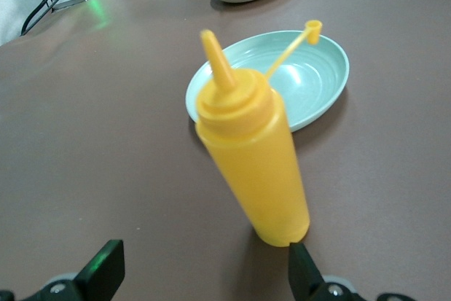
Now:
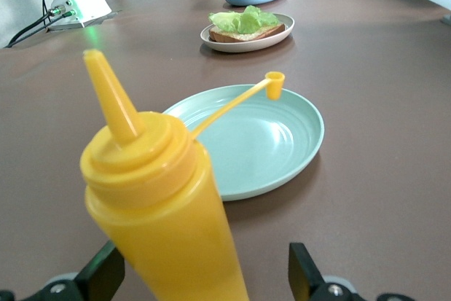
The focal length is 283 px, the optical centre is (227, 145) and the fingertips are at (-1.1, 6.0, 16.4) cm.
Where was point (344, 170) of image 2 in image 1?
[370, 98]
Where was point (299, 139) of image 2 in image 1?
[326, 76]
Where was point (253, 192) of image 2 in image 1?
[294, 127]
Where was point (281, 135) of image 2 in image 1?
[309, 76]
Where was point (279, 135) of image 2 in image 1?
[307, 75]
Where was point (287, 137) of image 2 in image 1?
[315, 76]
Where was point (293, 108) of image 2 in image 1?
[316, 49]
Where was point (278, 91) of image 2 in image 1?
[317, 37]
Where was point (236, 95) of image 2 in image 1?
[262, 44]
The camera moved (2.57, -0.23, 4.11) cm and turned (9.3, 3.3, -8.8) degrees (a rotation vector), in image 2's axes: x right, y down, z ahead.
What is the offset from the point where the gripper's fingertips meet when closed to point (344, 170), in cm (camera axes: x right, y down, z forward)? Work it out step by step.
Same point in image 1: (370, 98)
Lens distortion: small
Corrected for the turn = (370, 98) rotated by (-9.3, -3.3, 8.8) degrees = (351, 165)
Shift in x = 351 - 344 = 7 px, too small to triangulate
Depth ≈ 27.0 cm
Right of the camera = (x - centre x) × depth / focal length = (344 - 227) × 27.0 / 283 = 11.2 cm
Down from the camera = (y - centre y) × depth / focal length = (170 - 145) × 27.0 / 283 = 2.4 cm
From the fingertips = (right, down, depth) - fingertips = (11.2, 2.4, 27.0) - (-1.1, 6.0, 16.4) = (12.3, -3.6, 10.6) cm
Between the fingers? no
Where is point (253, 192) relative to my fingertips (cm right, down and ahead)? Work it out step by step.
Same point in image 1: (294, 127)
Lens distortion: small
Corrected for the turn = (294, 127) rotated by (-9.3, -3.3, 8.8) degrees = (276, 182)
Shift in x = 276 - 253 = 23 px
Pixels from centre = 276 - 227 = 49 px
Depth = (focal length × move right - pixels from centre × move ahead) / shift = (283 × 2.57 - 49 × 4.11) / 23 = (727.31 - 201.39) / 23 = 525.92 / 23 = 22.9 cm
Right of the camera = (x - centre x) × depth / focal length = (253 - 227) × 22.9 / 283 = 2.1 cm
Down from the camera = (y - centre y) × depth / focal length = (192 - 145) × 22.9 / 283 = 3.8 cm
From the fingertips = (right, down, depth) - fingertips = (2.1, 3.8, 22.9) - (-1.1, 6.0, 16.4) = (3.2, -2.2, 6.5) cm
Between the fingers? no
